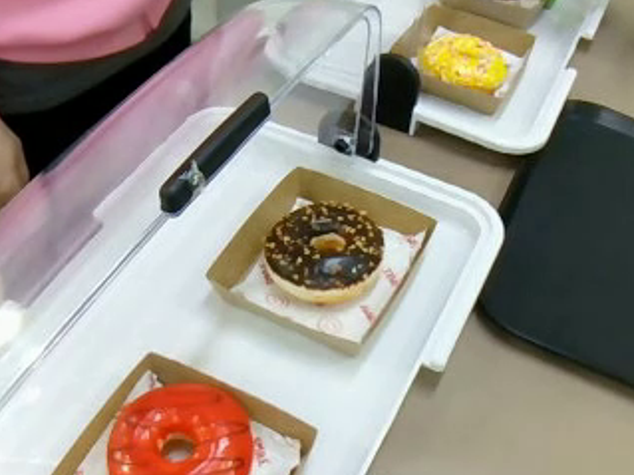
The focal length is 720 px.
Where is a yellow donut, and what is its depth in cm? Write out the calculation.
Pixel: (458, 58)
Edge pixels: (421, 51), (505, 68)
Span in pixels = sqrt((505 - 421)**2 + (68 - 51)**2) = 86 px
True span ~ 9.0 cm
Depth = focal length * true span / span in pixels = 720 * 9.0 / 86 = 75.3 cm
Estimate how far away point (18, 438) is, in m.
0.457
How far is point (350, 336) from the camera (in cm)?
52.2
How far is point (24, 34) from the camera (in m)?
0.595
